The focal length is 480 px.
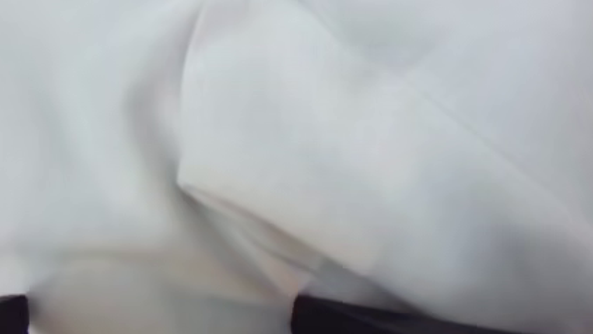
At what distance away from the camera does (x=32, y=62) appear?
116mm

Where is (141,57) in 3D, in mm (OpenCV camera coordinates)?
(-38, -28, 114)

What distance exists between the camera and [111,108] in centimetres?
11.3

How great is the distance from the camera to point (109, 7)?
0.383ft

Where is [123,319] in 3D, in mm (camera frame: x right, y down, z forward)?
(-42, 39, 111)

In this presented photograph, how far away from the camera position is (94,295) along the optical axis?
0.360ft

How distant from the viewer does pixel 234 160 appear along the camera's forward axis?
0.362 feet

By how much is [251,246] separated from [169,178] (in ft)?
0.084

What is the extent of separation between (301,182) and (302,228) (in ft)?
0.035

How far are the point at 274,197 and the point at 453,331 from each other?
0.053 m

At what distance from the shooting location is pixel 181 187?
0.111 m

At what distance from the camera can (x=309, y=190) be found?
109 mm

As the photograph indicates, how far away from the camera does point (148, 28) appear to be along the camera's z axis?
11.5 cm

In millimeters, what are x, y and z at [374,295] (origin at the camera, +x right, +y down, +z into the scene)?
(20, 30, 113)

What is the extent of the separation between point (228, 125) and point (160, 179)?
0.069 feet

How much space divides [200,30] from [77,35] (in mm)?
34

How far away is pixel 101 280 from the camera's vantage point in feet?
0.360
